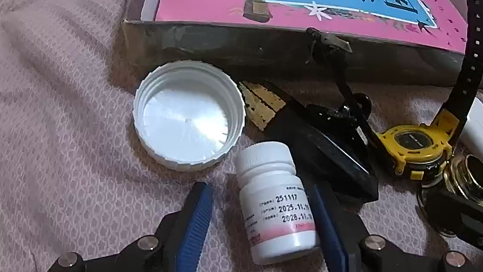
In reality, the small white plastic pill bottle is 0.025 m wide.
